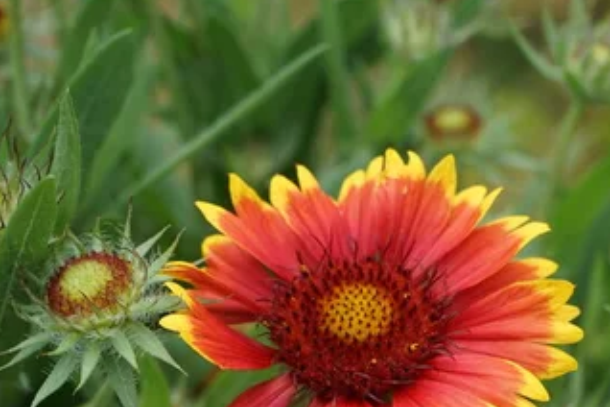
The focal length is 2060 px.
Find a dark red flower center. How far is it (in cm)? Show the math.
Pixel: (355, 327)
Edges: (267, 331), (445, 323)
Size in pixels = sqrt((445 - 267)^2 + (331 - 323)^2) = 178 px
True size: about 3.3 cm
Depth = focal length * true size / size in pixels = 2060 * 3.3 / 178 = 38.2 cm
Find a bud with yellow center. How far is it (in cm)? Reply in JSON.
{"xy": [98, 313], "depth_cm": 35.0}
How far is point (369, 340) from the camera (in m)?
0.377
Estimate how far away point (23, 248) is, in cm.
36.2
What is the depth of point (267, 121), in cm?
53.7
